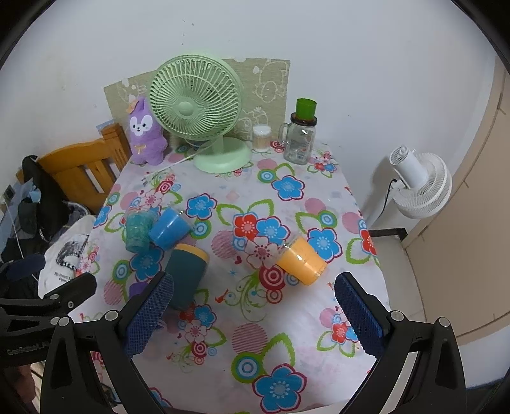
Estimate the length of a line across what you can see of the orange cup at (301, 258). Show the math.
Actual size ≈ 6.0 cm
Edges: (287, 273), (312, 248)
Size in pixels = √((312 - 287)² + (273 - 248)²) = 35 px
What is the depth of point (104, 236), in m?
0.392
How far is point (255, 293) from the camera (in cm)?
32.8
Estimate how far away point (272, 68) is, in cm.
44.0
